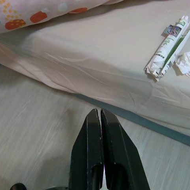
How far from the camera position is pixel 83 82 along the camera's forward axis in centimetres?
40.5

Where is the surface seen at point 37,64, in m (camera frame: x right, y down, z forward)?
(-0.167, -0.088, 0.448)

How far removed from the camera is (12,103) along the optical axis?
728 mm

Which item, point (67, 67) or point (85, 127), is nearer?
point (85, 127)

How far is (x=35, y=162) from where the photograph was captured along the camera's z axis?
0.65 metres

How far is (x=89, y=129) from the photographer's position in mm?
81

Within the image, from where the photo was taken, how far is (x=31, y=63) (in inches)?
18.27

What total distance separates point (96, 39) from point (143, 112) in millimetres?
208

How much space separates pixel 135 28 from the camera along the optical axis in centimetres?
30.7

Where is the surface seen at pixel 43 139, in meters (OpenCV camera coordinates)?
(-0.220, 0.190, 0.672)

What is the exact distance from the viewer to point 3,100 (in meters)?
0.73

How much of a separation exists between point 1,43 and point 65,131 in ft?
1.39

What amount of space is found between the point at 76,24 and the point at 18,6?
0.11m

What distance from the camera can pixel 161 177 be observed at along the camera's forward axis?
63.3 cm

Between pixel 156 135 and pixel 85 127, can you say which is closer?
pixel 85 127

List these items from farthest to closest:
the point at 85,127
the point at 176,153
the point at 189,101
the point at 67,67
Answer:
1. the point at 176,153
2. the point at 67,67
3. the point at 189,101
4. the point at 85,127

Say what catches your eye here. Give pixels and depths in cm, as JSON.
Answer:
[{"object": "rolled tube", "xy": [168, 50], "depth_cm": 28.3}]

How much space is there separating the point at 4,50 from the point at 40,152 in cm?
42.9
